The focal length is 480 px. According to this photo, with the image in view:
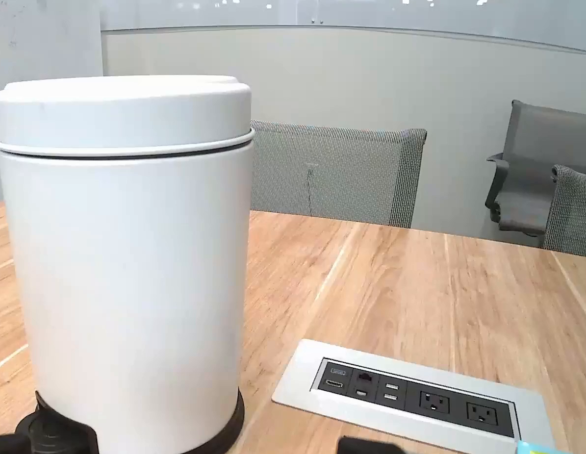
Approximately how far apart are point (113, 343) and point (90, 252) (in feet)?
0.197

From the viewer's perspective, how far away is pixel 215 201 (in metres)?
0.281

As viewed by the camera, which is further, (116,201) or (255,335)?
(255,335)

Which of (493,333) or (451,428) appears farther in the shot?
(493,333)

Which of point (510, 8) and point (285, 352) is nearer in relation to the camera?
point (285, 352)

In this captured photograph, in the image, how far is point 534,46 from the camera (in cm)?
233.7

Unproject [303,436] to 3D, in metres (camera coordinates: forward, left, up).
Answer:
(0.381, -0.014, -0.169)

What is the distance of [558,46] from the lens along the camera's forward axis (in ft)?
7.568

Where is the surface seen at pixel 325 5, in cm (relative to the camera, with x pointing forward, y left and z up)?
(253.1, -17.7, 111.1)

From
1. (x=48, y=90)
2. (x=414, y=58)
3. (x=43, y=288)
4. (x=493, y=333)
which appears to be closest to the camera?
(x=48, y=90)

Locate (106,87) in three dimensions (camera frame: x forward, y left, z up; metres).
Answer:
(0.244, 0.094, 0.076)

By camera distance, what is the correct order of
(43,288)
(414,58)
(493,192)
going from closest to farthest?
(43,288)
(493,192)
(414,58)

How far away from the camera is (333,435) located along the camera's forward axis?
0.386 meters

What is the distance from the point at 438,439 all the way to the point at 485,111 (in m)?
2.330

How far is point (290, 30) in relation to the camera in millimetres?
2606

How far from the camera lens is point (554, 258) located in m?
0.889

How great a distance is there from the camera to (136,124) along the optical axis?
240 mm

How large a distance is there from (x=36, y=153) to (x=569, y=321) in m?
0.668

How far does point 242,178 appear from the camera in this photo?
303 millimetres

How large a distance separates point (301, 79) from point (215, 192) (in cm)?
249.9

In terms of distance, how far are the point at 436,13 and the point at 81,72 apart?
183.7cm

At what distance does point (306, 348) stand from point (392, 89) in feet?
7.388

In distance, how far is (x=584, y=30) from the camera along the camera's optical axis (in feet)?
7.387
